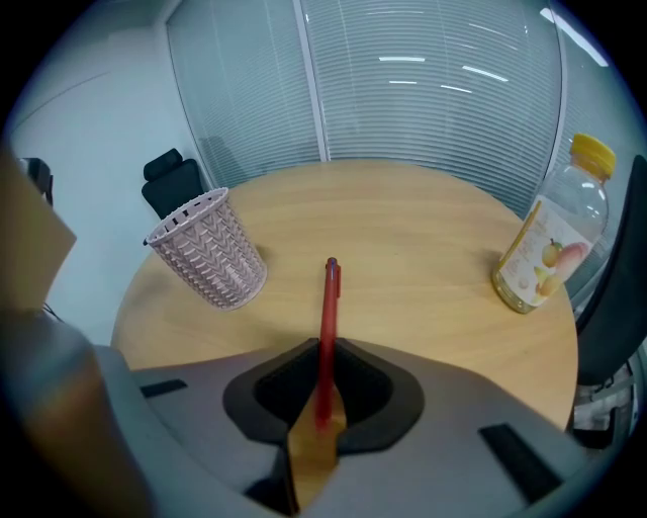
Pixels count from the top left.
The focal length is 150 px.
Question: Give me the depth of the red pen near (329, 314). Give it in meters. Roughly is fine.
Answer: 0.13 m

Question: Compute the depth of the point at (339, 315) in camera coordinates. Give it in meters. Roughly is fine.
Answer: 0.13 m

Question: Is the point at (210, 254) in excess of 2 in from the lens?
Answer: yes

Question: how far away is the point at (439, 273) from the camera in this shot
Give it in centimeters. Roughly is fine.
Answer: 14 cm

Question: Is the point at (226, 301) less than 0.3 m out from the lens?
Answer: yes

